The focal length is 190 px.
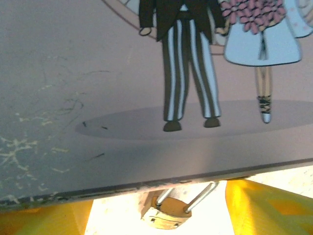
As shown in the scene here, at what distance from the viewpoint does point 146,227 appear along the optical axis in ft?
0.48

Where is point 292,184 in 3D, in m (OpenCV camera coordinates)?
(0.129, 0.064, 0.179)

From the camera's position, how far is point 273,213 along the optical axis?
0.196 ft

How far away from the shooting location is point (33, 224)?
5.4 cm

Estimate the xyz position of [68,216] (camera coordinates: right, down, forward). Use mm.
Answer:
(-33, 37, 71)

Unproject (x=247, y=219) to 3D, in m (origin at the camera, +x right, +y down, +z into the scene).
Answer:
(0.035, 0.039, 0.072)

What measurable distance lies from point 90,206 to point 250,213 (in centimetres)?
7.1

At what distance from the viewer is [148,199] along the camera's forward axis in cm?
14.4

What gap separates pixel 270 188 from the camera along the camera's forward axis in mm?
76

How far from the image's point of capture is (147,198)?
0.14 metres

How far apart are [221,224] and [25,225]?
15.4 cm

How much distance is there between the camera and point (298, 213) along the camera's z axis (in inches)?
2.53

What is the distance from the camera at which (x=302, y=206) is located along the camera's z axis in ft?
0.21

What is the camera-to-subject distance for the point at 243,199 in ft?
0.25
